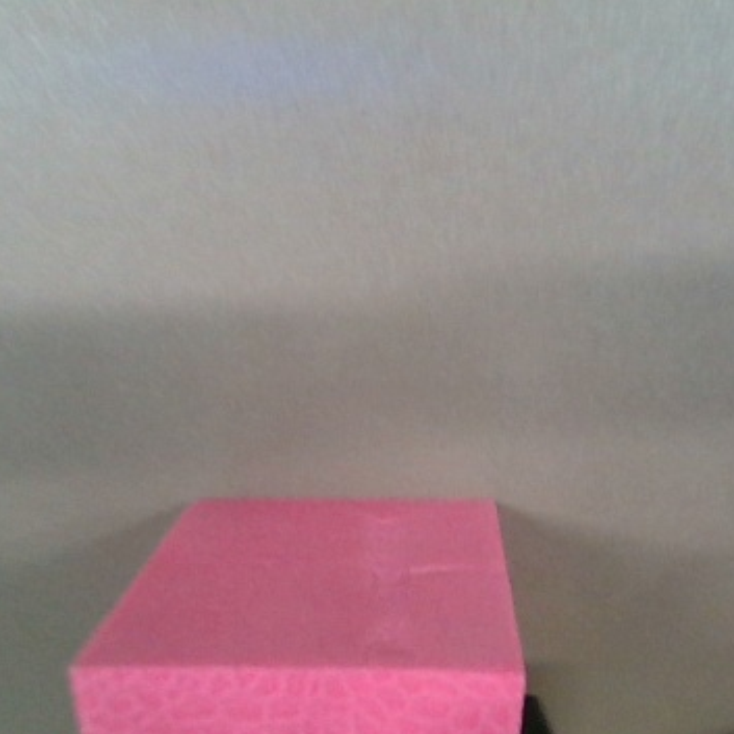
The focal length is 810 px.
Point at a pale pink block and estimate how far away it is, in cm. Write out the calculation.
Location: (300, 689)
Endpoints: (77, 715), (518, 715)
Size in the image = 518 − 77 = 441 px
Actual size ≈ 5.7 cm
Depth = focal length × actual size / size in the image = 810 × 5.7 / 441 = 10.5 cm
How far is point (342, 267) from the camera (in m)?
0.148
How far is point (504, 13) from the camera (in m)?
0.133
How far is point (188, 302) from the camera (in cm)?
15.2
